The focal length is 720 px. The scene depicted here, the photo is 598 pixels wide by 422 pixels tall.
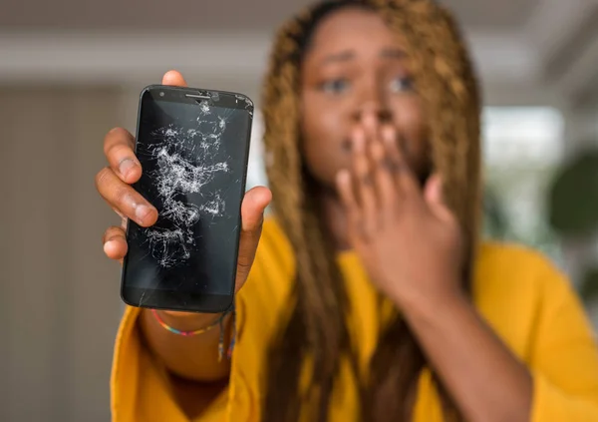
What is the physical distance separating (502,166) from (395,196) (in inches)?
103

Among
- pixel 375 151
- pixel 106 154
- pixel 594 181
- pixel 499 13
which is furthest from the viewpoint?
pixel 499 13

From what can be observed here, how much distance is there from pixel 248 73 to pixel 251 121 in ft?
8.88

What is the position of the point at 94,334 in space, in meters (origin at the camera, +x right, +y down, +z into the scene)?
(-0.82, 0.49, 2.87)

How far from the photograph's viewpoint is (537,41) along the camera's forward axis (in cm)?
275

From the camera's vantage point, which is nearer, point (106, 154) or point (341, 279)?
point (106, 154)

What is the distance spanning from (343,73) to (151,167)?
283mm

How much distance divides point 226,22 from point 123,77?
1.81 ft

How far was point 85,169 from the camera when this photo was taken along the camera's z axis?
296cm

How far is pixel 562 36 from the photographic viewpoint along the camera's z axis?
2428 millimetres

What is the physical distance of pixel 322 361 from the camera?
0.46 metres

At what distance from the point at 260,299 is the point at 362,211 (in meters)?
0.11

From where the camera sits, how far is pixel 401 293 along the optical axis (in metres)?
0.48

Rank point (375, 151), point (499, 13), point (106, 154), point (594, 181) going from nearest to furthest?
point (106, 154) → point (375, 151) → point (594, 181) → point (499, 13)

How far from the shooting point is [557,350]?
1.76ft

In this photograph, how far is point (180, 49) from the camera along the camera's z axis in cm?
288

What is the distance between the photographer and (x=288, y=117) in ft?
1.81

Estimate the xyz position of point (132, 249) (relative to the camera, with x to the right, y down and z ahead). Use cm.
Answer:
(-7, 2, 29)

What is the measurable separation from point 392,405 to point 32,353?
2.71 m

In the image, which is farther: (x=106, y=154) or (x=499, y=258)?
(x=499, y=258)

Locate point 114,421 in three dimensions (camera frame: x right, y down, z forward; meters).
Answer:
(-0.09, 0.10, 0.35)

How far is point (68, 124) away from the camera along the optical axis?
302 cm
